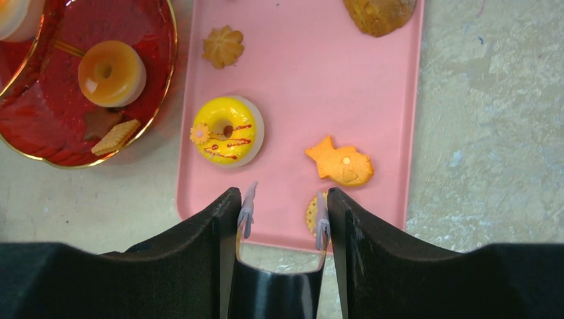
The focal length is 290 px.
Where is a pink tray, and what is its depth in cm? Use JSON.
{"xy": [326, 78], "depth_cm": 27.6}
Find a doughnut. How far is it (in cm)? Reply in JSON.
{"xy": [228, 127], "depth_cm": 27.2}
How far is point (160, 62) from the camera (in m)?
0.305
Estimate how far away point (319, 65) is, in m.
0.277
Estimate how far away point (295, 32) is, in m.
0.282
